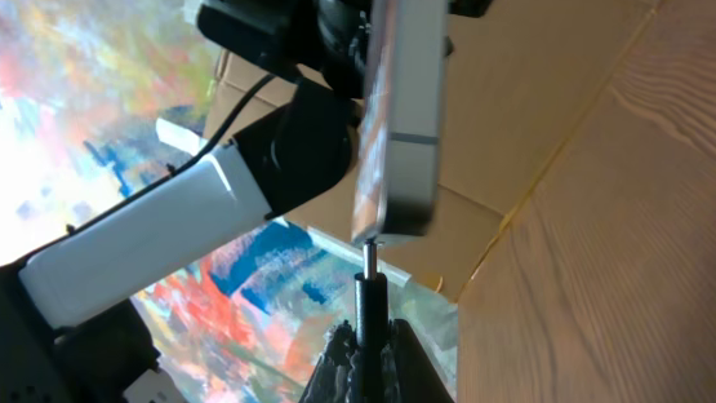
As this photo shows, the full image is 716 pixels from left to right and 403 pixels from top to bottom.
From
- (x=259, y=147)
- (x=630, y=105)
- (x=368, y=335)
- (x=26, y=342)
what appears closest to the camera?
(x=368, y=335)

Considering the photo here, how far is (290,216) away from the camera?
0.881 m

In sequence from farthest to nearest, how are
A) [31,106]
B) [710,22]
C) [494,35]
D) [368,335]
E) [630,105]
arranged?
[31,106]
[494,35]
[630,105]
[710,22]
[368,335]

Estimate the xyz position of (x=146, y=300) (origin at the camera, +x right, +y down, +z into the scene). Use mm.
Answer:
(-565, 264, 1117)

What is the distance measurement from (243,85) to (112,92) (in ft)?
1.107

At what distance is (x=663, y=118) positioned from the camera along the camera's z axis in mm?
434

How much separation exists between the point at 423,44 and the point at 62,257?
287 millimetres

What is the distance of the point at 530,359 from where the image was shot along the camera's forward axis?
0.471 metres

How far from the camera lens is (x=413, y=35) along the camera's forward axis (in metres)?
0.071

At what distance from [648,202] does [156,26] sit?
852 millimetres

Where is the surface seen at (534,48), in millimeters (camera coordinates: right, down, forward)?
(272, -235, 638)

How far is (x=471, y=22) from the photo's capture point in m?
0.648

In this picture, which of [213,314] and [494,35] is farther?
[213,314]

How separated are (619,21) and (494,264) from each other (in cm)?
41.5

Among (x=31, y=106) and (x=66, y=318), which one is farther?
(x=31, y=106)

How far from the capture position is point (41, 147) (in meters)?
0.981

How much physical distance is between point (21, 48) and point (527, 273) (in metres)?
1.100

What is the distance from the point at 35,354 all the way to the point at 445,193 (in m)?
0.643

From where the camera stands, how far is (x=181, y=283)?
105.7 cm

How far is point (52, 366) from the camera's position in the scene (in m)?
0.269

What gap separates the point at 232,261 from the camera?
986mm

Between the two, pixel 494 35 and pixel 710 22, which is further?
pixel 494 35

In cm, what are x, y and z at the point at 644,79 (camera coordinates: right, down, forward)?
(35.8, -15.3, 51.6)
